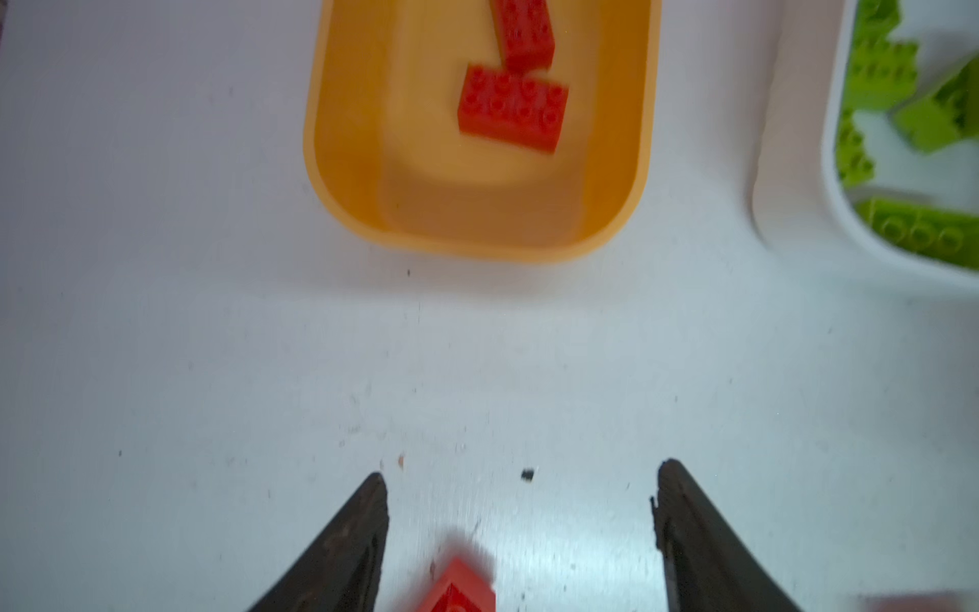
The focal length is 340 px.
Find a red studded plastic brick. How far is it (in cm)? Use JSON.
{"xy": [511, 107], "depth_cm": 20.2}
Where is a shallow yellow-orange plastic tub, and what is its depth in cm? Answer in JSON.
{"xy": [423, 187], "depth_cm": 22.3}
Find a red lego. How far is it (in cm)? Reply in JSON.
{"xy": [460, 591], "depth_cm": 18.4}
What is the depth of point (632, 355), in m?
0.217
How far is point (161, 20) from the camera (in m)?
0.241
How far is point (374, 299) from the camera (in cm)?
22.3
